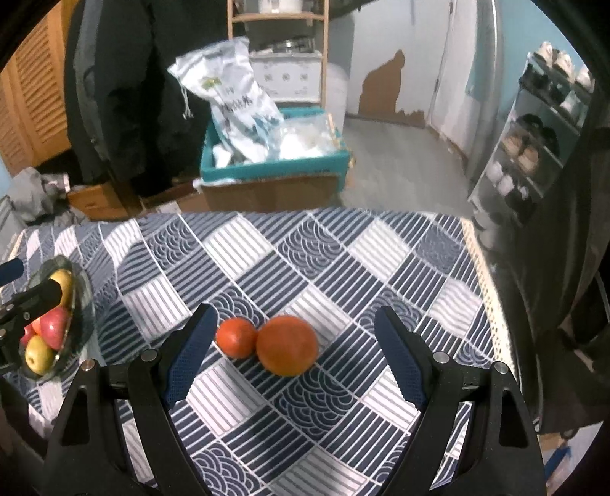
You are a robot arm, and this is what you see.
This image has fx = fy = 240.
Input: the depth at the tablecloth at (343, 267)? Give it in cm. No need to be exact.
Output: 32 cm from the camera.
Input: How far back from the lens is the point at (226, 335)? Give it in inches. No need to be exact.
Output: It's about 9 in away.
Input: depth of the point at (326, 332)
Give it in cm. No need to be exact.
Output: The camera is 27 cm from the point at (326, 332).
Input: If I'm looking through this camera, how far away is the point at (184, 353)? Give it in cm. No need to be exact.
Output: 8 cm or so.
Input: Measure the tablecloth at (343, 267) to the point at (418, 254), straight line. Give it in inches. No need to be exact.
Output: ~5 in
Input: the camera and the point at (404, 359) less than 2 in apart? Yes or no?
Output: No
